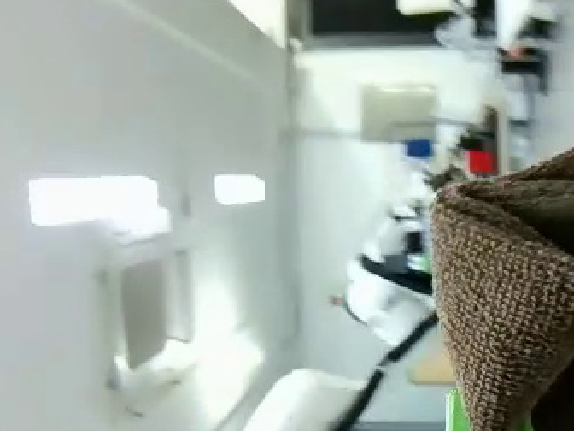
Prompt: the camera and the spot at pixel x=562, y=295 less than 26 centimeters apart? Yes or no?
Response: Yes

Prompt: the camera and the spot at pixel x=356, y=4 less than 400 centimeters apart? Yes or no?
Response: No

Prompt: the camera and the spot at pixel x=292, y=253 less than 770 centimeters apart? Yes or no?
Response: Yes

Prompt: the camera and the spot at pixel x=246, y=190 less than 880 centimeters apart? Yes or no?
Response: Yes

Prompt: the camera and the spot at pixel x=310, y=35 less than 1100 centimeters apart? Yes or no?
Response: Yes

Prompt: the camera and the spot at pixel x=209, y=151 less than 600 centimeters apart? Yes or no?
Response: Yes

